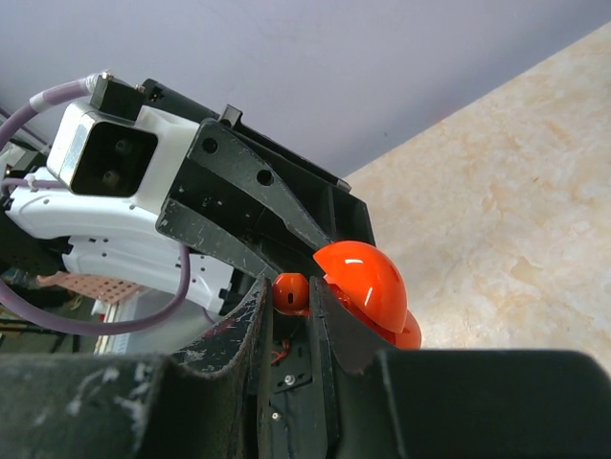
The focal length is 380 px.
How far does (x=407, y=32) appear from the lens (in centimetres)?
59.8

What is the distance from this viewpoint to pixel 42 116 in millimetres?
632

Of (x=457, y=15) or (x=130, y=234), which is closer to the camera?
(x=130, y=234)

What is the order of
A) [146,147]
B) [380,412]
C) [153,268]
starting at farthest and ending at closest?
[153,268], [146,147], [380,412]

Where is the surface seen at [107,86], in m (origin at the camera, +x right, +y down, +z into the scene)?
(-0.096, -0.069, 0.181)

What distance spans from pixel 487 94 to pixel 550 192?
0.239 metres

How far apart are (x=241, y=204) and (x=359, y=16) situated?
494 mm

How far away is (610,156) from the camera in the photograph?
0.450 metres

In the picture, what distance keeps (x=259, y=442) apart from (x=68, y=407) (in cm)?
4.7

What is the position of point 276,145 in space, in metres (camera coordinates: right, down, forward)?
(-0.017, -0.048, 0.214)

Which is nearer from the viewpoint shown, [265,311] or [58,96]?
[265,311]

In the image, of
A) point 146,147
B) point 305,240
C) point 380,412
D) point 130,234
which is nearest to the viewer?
point 380,412

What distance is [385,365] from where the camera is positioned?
0.038m

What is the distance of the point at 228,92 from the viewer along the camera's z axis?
635 millimetres

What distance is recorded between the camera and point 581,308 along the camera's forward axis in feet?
1.247

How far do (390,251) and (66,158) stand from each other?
455 mm

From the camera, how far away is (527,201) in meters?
0.478

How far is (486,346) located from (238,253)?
13.46 inches

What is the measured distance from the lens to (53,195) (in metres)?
0.368

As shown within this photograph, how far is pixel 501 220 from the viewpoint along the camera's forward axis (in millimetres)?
485

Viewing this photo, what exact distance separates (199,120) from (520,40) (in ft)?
2.026

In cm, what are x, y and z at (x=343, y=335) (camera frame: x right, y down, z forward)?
(0.9, 2.5, 8.7)

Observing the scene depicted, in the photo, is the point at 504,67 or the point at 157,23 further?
the point at 504,67
